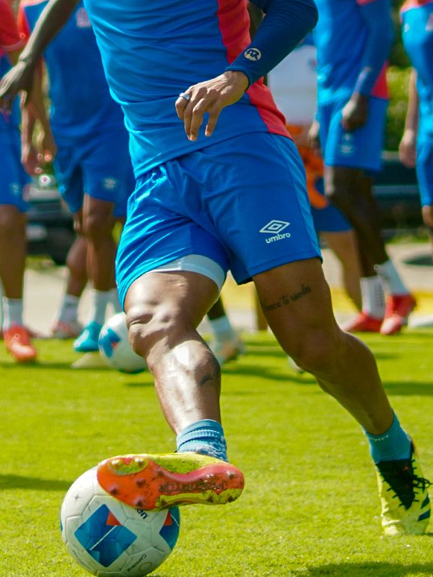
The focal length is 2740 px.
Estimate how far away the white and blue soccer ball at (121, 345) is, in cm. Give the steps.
Edge pixels: (112, 316), (135, 373)
True size ≈ 25.0 cm
Apparent size = sqrt((135 - 112)^2 + (373 - 316)^2) = 61 px
Distance = focal length * true size / apparent size = 2740 * 25.0 / 61 = 1123.0 cm
